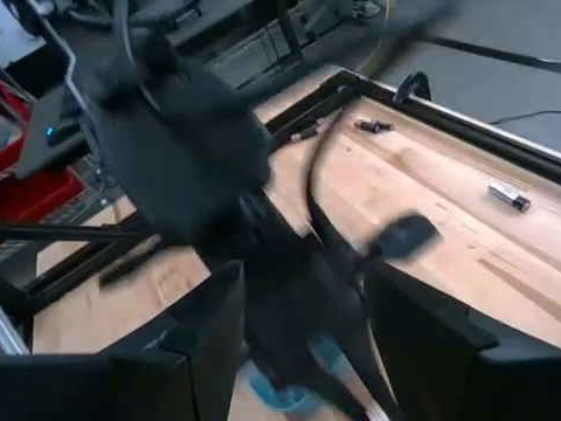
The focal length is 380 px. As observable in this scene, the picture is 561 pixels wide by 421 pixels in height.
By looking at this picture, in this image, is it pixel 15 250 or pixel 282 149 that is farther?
pixel 15 250

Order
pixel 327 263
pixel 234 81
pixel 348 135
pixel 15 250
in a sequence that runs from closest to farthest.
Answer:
1. pixel 327 263
2. pixel 348 135
3. pixel 15 250
4. pixel 234 81

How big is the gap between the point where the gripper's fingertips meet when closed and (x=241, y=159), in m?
0.062

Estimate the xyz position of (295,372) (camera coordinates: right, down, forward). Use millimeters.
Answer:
(8, 84, 197)

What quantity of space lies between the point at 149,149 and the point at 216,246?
0.249 feet

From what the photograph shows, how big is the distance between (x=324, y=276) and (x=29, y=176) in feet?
3.533

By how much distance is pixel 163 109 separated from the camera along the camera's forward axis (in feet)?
0.493

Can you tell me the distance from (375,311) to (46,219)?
2.552 metres

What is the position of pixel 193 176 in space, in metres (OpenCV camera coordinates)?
(-0.034, -0.013, 0.146)

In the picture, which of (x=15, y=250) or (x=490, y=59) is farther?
(x=15, y=250)

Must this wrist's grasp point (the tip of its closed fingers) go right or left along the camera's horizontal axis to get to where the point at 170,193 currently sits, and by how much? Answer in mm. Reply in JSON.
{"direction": "left", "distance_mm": 51}

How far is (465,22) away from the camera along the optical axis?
2467 mm

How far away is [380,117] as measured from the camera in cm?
66.1

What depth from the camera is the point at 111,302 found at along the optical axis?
606 millimetres

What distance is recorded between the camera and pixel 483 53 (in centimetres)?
217.0

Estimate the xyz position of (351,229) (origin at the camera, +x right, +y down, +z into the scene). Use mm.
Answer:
(96, 26, 518)

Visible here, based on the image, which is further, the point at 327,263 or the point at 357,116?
the point at 357,116

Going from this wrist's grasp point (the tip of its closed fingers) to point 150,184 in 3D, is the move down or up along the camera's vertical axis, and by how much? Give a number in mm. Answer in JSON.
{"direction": "up", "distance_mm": 29}

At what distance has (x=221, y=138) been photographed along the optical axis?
0.150 metres

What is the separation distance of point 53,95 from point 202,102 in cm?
149.8

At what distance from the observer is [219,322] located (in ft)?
0.235

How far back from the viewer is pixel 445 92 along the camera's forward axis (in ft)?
6.737

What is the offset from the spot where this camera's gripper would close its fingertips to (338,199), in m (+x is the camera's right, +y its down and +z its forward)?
(0.077, -0.035, 0.458)

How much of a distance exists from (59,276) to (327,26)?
10.121ft

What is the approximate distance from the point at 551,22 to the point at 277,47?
6.111 feet

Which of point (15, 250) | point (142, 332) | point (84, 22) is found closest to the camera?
point (142, 332)

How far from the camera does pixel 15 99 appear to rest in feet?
6.891
